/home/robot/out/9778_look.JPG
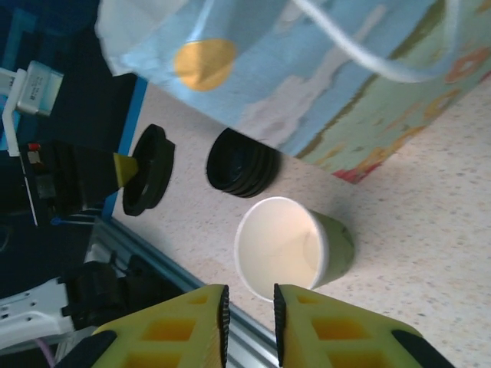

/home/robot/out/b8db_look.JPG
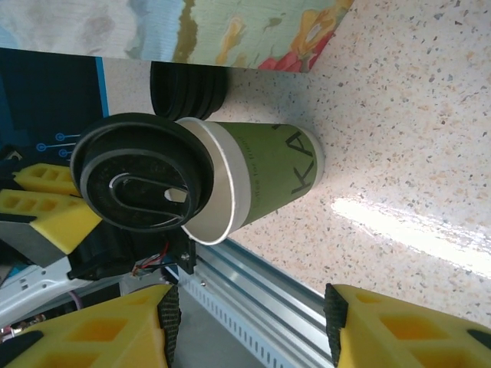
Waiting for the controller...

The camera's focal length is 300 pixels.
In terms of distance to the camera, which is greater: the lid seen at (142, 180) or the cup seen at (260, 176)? The cup
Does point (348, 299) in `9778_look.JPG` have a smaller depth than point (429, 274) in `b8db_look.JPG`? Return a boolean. False
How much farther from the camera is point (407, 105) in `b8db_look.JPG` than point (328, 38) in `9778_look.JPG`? 39 mm
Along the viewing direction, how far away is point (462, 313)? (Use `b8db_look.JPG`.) 195 mm
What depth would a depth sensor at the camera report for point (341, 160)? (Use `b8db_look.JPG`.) 240 mm
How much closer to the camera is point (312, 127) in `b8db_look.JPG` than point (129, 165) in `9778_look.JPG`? 43 mm
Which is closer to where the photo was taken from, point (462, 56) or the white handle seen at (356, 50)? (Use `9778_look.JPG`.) The white handle seen at (356, 50)
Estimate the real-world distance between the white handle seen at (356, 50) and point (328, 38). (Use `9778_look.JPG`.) 79 mm
